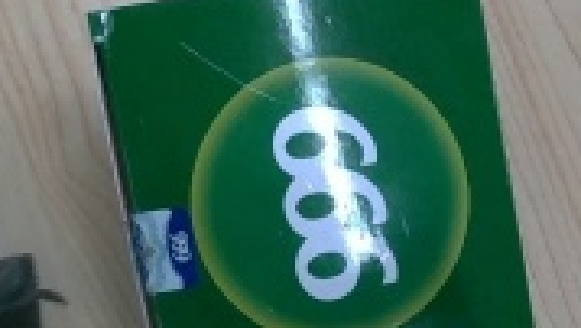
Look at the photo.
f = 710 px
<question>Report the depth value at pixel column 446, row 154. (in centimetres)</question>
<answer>About 13.7cm.</answer>
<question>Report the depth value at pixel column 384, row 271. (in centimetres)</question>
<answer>About 13.3cm.</answer>
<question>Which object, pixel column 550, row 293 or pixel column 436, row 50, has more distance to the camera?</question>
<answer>Pixel column 550, row 293.</answer>
